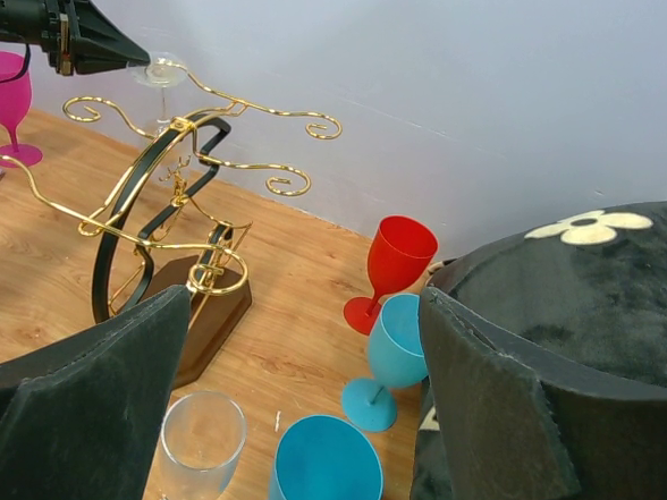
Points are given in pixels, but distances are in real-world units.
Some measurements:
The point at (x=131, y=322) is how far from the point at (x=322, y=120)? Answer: The distance is about 65.6 cm.
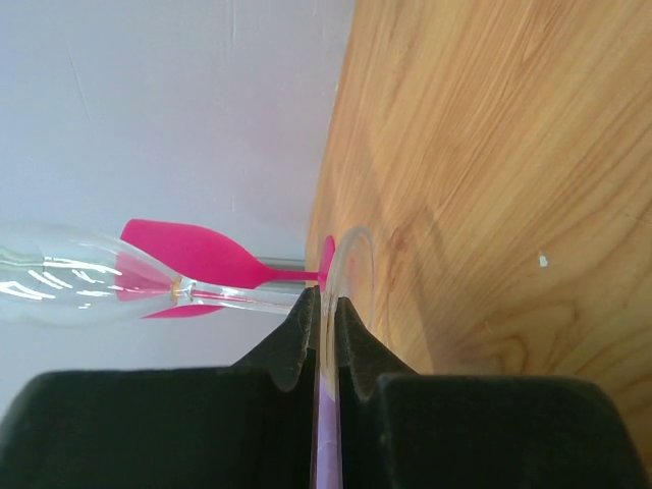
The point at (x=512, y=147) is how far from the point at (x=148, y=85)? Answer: The distance is about 36.3 cm.
